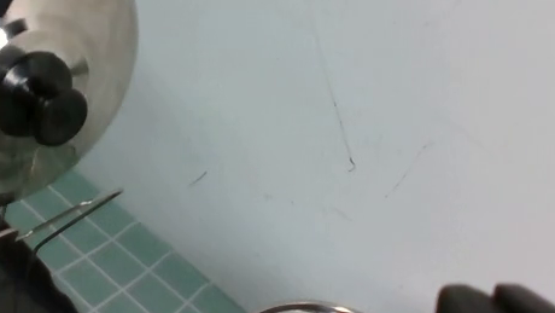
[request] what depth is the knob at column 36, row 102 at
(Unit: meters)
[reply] Maybe 0.434 meters.
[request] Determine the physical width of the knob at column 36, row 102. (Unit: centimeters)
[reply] About 5.9 centimeters across.
